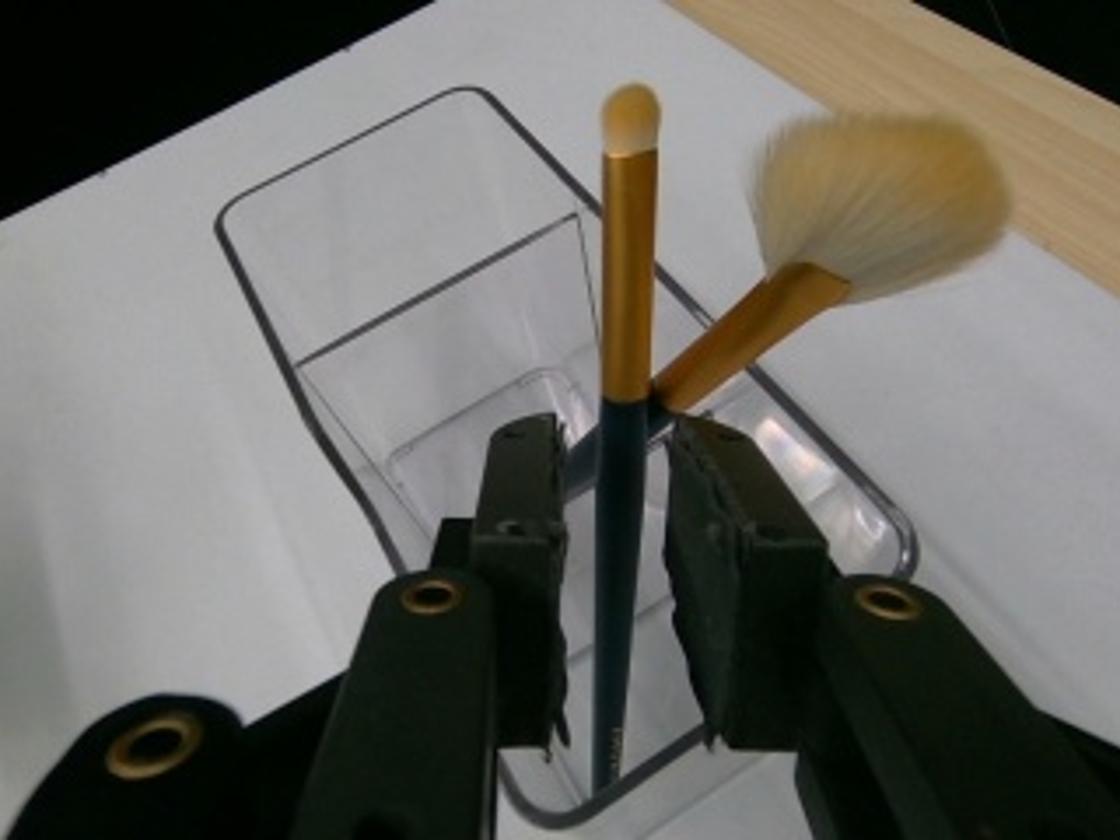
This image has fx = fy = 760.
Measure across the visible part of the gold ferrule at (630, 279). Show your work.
Real size ~ 2.9 cm
Opposite edges: (630, 155), (630, 400)
Size in the image = 400 - 155 = 245 px
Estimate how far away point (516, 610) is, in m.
0.075
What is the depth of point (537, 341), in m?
0.165
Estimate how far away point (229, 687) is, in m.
0.204
